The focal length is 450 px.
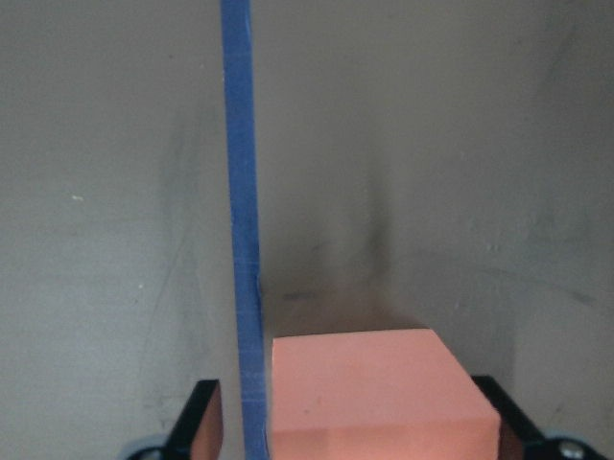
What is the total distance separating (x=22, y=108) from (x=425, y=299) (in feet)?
0.537

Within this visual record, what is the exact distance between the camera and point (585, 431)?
187mm

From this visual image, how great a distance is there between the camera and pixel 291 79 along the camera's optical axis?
15.8 cm

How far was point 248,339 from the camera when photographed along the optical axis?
0.574 feet

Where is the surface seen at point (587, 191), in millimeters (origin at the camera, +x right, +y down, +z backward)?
(106, -15, -168)

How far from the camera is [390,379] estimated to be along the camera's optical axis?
13.5 cm

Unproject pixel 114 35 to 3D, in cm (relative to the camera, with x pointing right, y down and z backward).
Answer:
(-6.7, -6.8, -15.3)

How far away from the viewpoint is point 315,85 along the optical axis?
158 millimetres

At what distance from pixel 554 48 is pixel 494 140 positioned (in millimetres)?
38

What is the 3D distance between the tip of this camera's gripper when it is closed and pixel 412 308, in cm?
4.2

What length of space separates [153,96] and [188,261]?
0.061 m

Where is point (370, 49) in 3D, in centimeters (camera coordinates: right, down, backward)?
(2.2, -6.4, -15.7)

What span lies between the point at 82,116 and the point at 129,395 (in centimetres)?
10.9

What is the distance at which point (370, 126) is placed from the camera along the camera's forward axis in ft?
0.530

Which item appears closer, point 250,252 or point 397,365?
point 397,365

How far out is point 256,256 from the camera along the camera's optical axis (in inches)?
6.65

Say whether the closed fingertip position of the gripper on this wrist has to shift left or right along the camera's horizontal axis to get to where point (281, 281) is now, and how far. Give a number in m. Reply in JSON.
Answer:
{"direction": "left", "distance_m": 0.022}

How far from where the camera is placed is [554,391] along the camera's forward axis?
183mm

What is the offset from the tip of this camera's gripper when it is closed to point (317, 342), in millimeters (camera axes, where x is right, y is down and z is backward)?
(-9, -16, -7)

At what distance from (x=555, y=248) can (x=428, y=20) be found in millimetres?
98

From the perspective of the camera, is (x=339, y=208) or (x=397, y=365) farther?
(x=339, y=208)

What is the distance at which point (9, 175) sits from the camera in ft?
0.528

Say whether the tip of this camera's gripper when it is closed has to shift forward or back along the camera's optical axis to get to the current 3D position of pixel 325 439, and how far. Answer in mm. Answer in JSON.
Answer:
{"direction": "back", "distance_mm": 46}
